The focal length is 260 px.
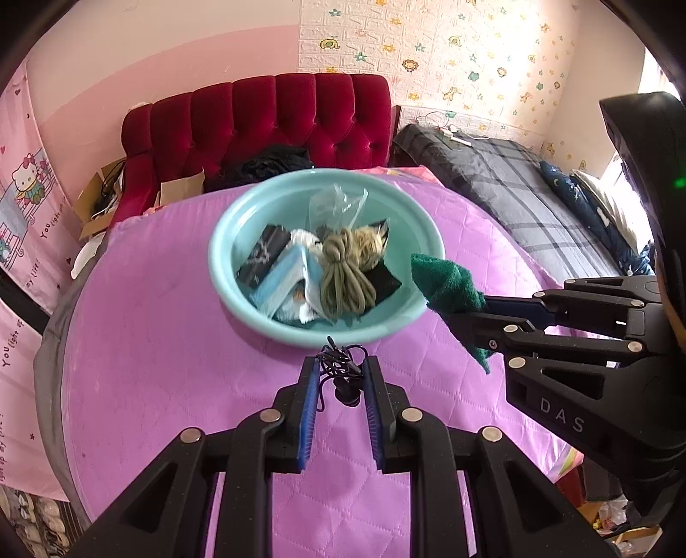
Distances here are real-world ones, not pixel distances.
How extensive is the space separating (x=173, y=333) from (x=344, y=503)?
0.963ft

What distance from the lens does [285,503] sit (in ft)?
0.69

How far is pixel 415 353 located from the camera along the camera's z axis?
1.028ft

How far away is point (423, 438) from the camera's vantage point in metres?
0.06

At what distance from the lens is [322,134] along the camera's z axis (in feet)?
3.31

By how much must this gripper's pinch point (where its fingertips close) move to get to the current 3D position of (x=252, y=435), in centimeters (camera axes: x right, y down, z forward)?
(-2.4, 0.4, -6.7)

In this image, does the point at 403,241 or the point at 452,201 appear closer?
the point at 403,241

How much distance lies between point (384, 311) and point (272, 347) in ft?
0.47

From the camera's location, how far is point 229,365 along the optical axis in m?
0.29

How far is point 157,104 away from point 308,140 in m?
0.73

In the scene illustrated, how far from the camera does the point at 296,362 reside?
0.30m

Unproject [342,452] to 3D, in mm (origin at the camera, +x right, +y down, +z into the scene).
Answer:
(4, 166, 248)

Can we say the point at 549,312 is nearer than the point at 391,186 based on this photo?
Yes

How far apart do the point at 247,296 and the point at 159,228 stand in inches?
11.05

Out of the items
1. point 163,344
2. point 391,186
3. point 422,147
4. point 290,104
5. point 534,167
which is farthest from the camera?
point 534,167

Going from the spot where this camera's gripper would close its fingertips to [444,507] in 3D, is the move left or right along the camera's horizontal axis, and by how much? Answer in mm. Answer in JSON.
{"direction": "right", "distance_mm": 23}

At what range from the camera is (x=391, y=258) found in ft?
1.22

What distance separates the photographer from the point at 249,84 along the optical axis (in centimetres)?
78.9

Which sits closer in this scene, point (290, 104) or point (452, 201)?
point (452, 201)

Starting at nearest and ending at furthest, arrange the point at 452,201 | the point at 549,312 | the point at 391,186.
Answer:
the point at 549,312, the point at 391,186, the point at 452,201

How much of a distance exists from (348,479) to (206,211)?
0.48m

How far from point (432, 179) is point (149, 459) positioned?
758 millimetres

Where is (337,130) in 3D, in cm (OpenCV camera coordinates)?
(-0.5, -74.3, 101.0)

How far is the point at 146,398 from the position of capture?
24.6 cm

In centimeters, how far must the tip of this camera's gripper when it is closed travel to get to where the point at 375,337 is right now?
9.7

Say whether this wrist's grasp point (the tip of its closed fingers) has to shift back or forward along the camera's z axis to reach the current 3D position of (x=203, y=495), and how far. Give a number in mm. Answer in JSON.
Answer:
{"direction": "back", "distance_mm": 84}

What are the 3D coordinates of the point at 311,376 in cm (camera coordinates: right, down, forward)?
(-1.0, 3.1, 9.8)
